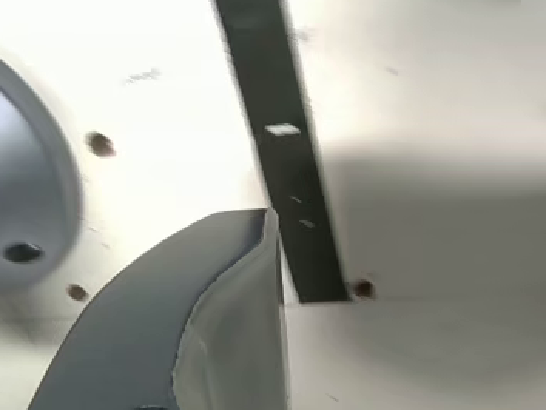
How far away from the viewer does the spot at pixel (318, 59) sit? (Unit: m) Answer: 0.178
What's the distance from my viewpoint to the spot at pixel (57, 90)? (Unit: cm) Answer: 19.8
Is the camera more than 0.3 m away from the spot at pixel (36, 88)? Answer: No
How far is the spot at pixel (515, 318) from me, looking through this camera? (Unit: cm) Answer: 20.8
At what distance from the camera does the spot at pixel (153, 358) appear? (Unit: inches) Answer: 3.2
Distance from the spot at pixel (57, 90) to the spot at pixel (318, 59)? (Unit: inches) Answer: 3.3
